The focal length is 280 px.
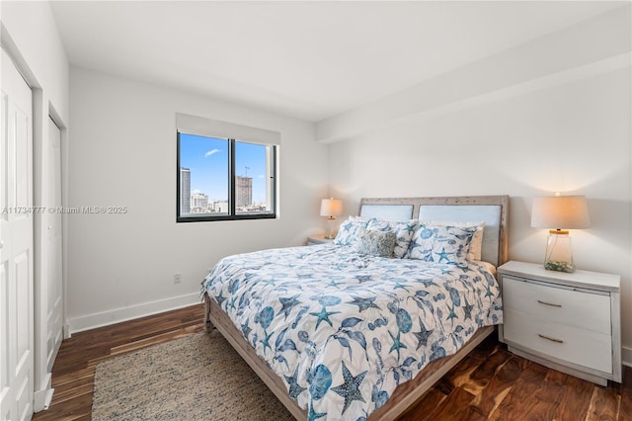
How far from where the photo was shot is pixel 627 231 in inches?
83.1

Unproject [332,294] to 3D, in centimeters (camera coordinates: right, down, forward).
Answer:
(9, 48, 161)

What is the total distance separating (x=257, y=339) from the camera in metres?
1.65

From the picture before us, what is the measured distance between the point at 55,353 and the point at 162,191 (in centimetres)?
167

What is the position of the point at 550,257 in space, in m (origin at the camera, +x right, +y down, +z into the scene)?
(2.00, 0.40, 2.40)

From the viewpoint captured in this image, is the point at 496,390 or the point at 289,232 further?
the point at 289,232

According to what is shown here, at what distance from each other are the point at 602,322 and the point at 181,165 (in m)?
4.07

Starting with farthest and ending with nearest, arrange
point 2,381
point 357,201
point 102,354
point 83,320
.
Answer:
point 357,201 > point 83,320 > point 102,354 > point 2,381

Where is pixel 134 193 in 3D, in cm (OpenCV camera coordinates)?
(-192, -18, 300)

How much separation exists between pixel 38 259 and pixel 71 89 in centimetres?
189

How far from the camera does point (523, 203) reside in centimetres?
262

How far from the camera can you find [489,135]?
2859mm

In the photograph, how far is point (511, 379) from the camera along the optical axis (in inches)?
76.3

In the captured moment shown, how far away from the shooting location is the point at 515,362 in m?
2.16

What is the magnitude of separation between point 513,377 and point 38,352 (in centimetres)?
302

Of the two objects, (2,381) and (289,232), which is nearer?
(2,381)

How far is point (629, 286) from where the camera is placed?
212 cm

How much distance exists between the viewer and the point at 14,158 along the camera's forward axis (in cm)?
137

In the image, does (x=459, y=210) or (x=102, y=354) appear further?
(x=459, y=210)

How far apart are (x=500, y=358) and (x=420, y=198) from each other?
176 centimetres

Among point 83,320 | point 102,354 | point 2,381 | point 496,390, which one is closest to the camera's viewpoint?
point 2,381

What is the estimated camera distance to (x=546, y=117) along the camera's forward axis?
8.15ft

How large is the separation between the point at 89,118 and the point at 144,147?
0.52 m
